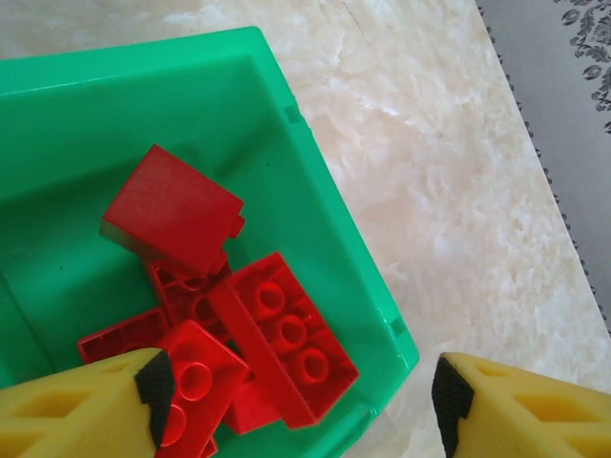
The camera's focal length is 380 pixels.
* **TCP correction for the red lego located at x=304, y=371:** Right: 0.1 centimetres; down: 3.8 centimetres.
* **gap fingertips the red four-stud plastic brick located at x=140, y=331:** 8.1 centimetres.
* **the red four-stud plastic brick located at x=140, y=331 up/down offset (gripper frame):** Down: 2.6 centimetres.
